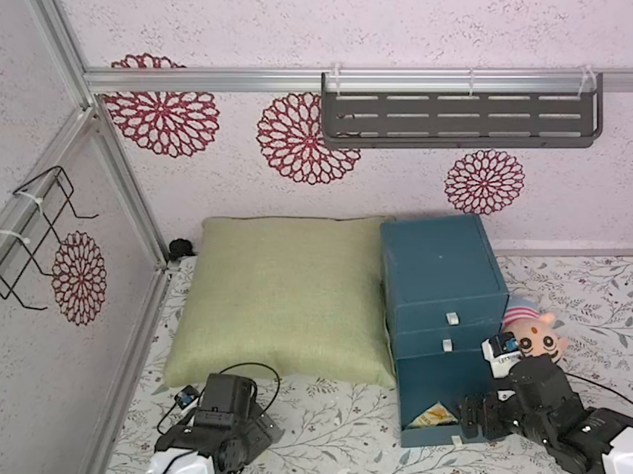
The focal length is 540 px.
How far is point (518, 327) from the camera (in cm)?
101.4
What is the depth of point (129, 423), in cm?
97.4
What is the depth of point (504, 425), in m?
0.77
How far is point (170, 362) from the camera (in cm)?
96.4
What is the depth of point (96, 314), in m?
1.03
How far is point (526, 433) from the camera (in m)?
0.72
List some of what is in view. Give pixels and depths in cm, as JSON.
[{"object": "teal bottom drawer", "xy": [447, 379], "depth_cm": 95.3}, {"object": "green cushion pillow", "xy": [315, 306], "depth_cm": 98.8}, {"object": "teal drawer cabinet", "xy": [445, 283], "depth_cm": 89.4}]
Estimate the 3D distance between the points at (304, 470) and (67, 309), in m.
0.50
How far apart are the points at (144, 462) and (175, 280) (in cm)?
43.3
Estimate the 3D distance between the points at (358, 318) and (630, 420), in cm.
51.0
